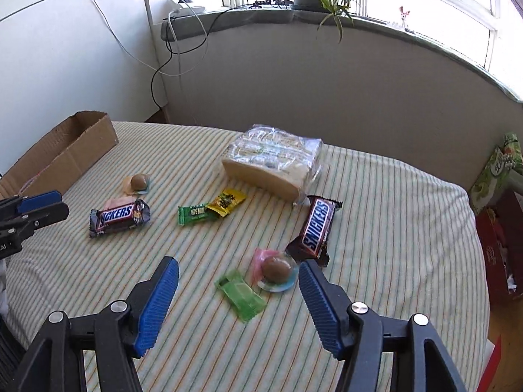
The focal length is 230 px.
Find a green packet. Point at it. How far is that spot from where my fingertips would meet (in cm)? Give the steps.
Where the fingertips would meet: pixel (238, 266), depth ≈ 12.9 cm
Green packet: pixel (246, 303), depth ≈ 17.8 cm
Forward = object depth - fingertip depth = 17.8 - 12.9 = 4.9 cm
Right of the fingertips ≈ 0.7 cm
Down from the fingertips ≈ 4.7 cm
Straight-line distance = √(forward² + right² + down²) = √(4.9² + 0.7² + 4.7²) = 6.8 cm
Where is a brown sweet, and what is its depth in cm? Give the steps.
Pixel: (275, 268)
Edges: (270, 281), (281, 255)
Size in pixels = √((281 - 270)² + (281 - 255)²) = 28 px
Physical size ≈ 2.4 cm
Distance = focal length · physical size / size in pixels = 230 · 2.4 / 28 = 19.7 cm
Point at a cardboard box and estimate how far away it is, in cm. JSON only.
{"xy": [79, 140], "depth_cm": 29.8}
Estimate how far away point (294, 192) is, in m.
0.229
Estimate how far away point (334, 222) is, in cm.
22.8
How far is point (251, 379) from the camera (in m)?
0.137
